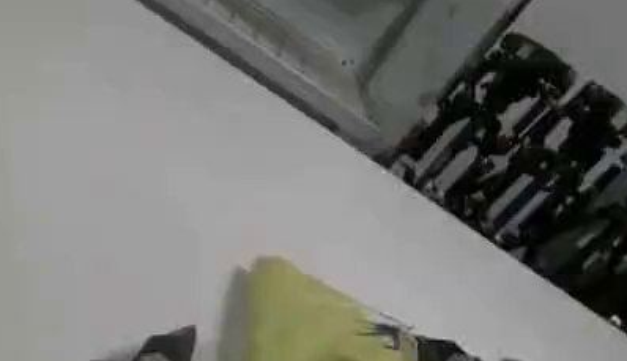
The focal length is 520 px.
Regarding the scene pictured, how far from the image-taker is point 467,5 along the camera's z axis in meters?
1.017

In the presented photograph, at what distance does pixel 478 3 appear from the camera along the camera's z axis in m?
0.982

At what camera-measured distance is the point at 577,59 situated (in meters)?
1.703

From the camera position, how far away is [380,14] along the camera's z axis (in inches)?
53.69
